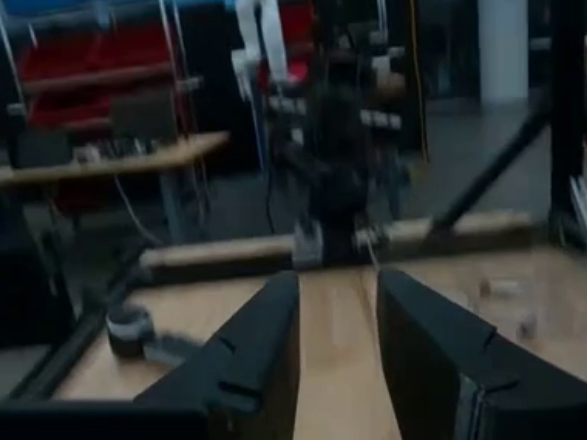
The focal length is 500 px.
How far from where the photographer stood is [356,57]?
2.146ft

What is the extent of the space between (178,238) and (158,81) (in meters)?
1.269

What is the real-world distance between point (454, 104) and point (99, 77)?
3.228 m

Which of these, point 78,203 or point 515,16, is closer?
point 78,203

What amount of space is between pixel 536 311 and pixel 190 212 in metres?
2.969

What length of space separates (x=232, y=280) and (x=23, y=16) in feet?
11.864

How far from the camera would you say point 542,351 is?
558mm

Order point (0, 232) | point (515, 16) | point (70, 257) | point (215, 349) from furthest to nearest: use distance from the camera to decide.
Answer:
point (515, 16), point (70, 257), point (0, 232), point (215, 349)

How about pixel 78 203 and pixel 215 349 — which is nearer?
pixel 215 349

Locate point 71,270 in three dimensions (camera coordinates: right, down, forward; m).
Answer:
(-1.464, 0.335, 3.273)

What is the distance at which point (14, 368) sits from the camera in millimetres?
2274

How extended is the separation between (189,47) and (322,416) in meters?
3.623

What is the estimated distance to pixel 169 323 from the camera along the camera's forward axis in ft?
2.412

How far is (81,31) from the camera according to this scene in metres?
3.706

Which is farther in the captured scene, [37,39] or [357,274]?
[37,39]

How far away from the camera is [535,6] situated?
15.081 feet

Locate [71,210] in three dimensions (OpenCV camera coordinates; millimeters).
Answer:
(-1634, -69, 3644)

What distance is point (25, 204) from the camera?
3837mm

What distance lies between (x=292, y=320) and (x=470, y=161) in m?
4.671

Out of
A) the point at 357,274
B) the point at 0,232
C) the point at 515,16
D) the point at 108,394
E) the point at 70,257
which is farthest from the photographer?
the point at 515,16

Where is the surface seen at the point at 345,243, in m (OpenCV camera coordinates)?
(0.086, 0.038, 0.839)

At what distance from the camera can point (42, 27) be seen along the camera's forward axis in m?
3.731

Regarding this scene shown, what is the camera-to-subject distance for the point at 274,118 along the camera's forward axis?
662 mm
